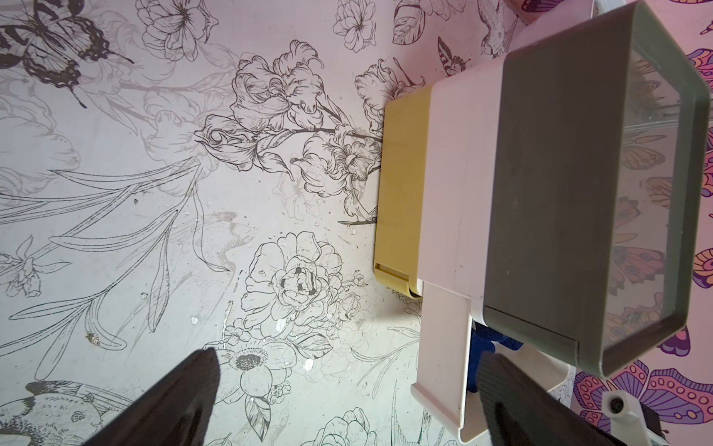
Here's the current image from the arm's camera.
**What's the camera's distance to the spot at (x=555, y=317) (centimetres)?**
Roughly 17.4 cm.

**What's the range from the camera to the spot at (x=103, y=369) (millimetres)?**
Roughly 217 mm.

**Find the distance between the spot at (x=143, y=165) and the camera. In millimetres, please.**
Roughly 216 mm.

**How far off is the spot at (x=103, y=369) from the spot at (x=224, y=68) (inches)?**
Roughly 9.8 in.

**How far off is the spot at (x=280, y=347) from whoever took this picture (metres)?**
Roughly 0.290 m.

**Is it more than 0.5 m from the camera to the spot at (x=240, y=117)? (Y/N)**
N.

